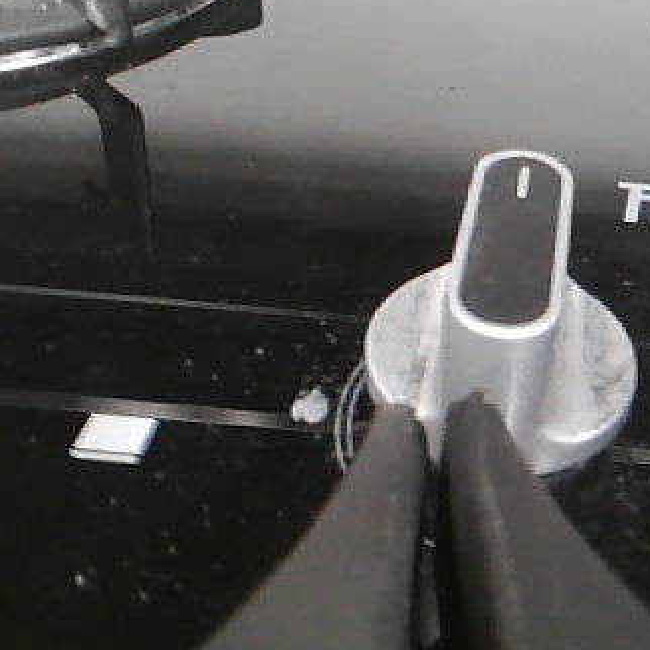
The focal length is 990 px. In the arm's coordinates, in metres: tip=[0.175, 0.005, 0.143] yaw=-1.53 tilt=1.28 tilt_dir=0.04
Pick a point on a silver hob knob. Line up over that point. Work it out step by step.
Silver hob knob: pixel (507, 303)
Going straight down, the gripper lands at: (421, 629)
Gap right in the image ~ 0.010 m
Gap up in the image ~ 0.023 m
Image right, in the arm's axes = (cos(yaw), sin(yaw)) = (cos(-1.53), sin(-1.53)) = (0.041, -0.999)
Image up, in the arm's axes = (-sin(yaw), cos(yaw)) = (0.999, 0.041)
Move = gap right * image right + gap up * image up = 0.010 * (0.041, -0.999) + 0.023 * (0.999, 0.041) = (0.023, -0.009) m
Goal = tip + move = (0.175, 0.005) + (0.023, -0.009) = (0.198, -0.004) m
Length of the move = sqrt(0.023**2 + (-0.009)**2) = 0.025 m
Lined up already (within 0.02 m)? 0.025 >= 0.02, so no
